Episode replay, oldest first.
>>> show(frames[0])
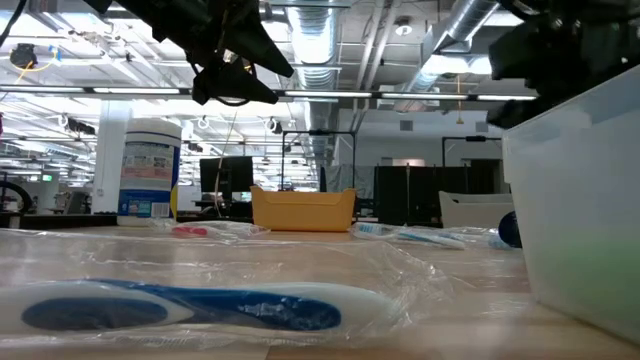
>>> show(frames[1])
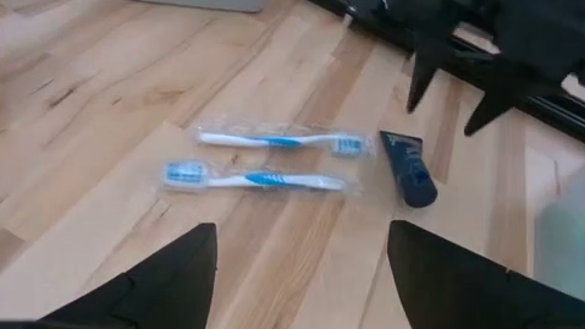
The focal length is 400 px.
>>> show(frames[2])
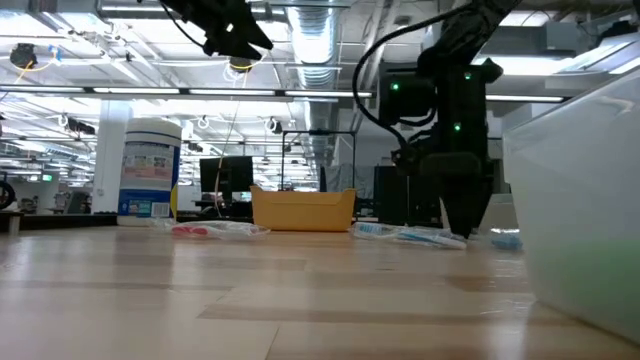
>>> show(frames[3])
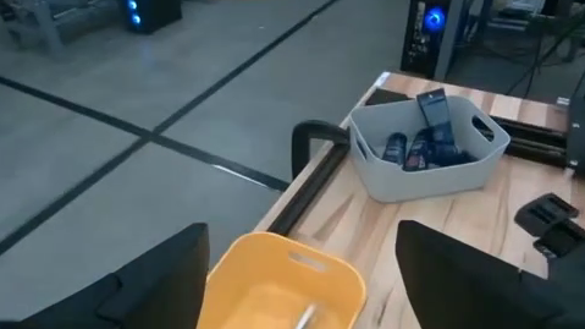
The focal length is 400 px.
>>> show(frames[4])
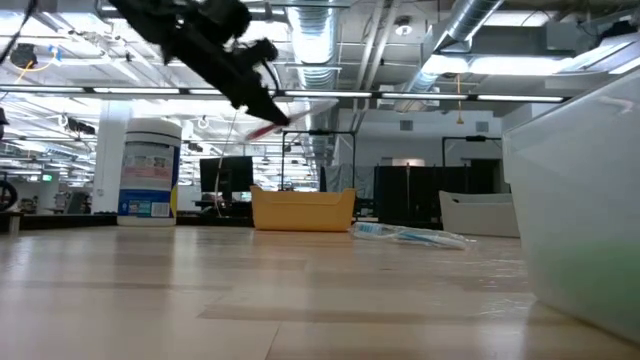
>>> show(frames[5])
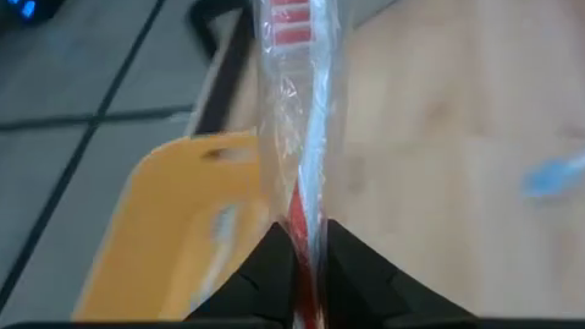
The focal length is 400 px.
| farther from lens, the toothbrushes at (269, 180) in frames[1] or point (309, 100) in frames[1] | Point (309, 100) in frames[1]. |
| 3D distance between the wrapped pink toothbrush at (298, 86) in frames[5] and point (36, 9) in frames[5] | 364.2 cm. |
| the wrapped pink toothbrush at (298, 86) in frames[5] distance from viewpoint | 10.9 cm. |
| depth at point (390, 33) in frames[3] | 319.5 cm. |
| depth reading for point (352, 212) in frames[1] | 35.0 cm. |
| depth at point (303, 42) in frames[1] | 49.6 cm. |
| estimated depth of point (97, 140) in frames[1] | 31.2 cm. |
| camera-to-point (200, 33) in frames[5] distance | 53.5 cm. |
